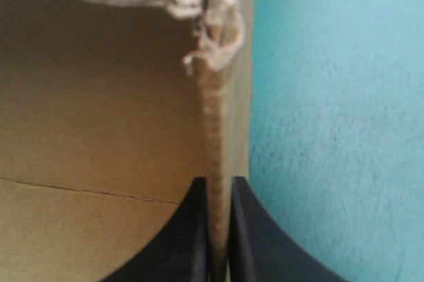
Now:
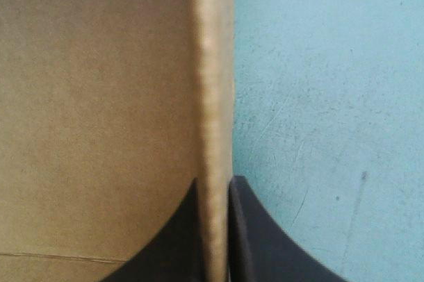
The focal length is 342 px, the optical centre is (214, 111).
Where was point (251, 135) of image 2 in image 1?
[305, 175]
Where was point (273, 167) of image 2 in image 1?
[343, 224]
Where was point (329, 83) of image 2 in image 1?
[415, 98]
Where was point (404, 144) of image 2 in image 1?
out of view
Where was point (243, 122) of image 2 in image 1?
[292, 158]
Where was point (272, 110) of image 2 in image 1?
[334, 139]
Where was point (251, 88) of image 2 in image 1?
[301, 112]
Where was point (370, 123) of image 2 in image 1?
out of view
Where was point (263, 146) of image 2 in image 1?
[325, 191]
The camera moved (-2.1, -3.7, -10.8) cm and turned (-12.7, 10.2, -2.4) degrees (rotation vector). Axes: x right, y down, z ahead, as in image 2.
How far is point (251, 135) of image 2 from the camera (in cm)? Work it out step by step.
Same point in image 1: (305, 175)
Lens distortion: small
Without the rotation = (305, 175) rotated by (12.7, -10.2, 2.4) degrees = (240, 100)
Shift in y = 100 - 135 = -35 px
Pixels from centre = 100 - 111 = -11 px
Depth = (focal length × move down - pixels from centre × move ahead) / shift = (342 × (-3.7) - (-11) × (-10.8)) / (-35) = (-1265.4 - 118.8) / (-35) = -1384.2 / (-35) = 39.5 cm
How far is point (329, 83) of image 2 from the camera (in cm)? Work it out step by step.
Same point in image 1: (415, 98)
Lens distortion: small
Without the rotation = (415, 98) rotated by (12.7, -10.2, 2.4) degrees = (346, 31)
Shift in y = 31 - 83 = -52 px
Pixels from centre = 31 - 111 = -80 px
Depth = (focal length × move down - pixels from centre × move ahead) / shift = (342 × (-3.7) - (-80) × (-10.8)) / (-52) = (-1265.4 - 864) / (-52) = -2129.4 / (-52) = 41.0 cm
